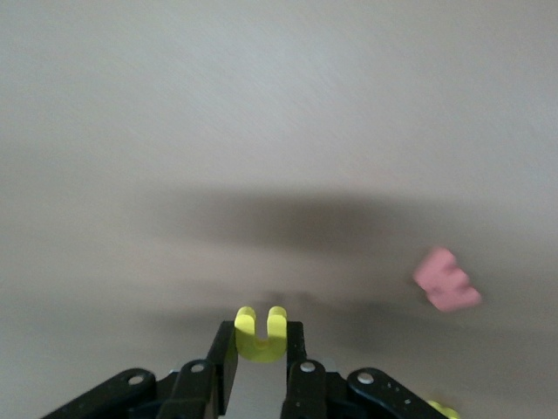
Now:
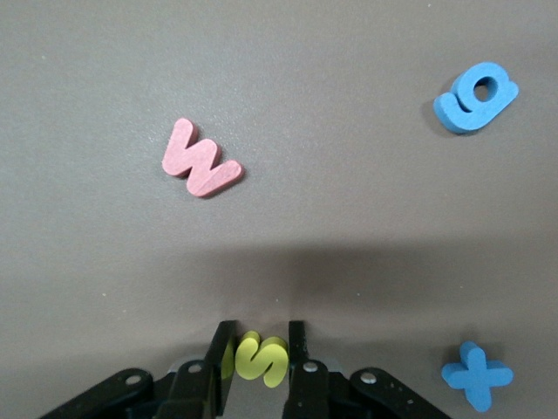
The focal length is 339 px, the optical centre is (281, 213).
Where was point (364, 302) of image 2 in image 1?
[527, 401]
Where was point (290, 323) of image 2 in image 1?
on the gripper
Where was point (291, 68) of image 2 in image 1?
[537, 222]
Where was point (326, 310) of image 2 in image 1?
[497, 399]
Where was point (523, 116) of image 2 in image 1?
out of view
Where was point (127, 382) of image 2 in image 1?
on the gripper
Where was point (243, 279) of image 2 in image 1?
[444, 365]
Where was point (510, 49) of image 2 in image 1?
out of view
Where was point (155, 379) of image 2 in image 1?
on the gripper
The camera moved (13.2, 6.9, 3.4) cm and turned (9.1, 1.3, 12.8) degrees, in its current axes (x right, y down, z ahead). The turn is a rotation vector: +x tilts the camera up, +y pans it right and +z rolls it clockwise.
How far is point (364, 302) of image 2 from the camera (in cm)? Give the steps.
Match in image 1: (527, 401)
Lens distortion: small
Without the rotation = (527, 401) rotated by (-9.1, -1.3, -12.8) degrees = (582, 408)
Parallax in x = 582 - 364 = 218 px
Pixels from centre = 582 - 281 = 301 px
Depth = (focal length · move right - pixels from centre · move ahead) / parallax = (339 · 13.2 - 301 · 3.4) / 218 = (4474.8 - 1023.4) / 218 = 3451.4 / 218 = 15.8 cm
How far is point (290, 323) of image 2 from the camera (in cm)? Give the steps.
Match in image 1: it moves with the camera, so can't triangulate
Depth ≈ 15.5 cm
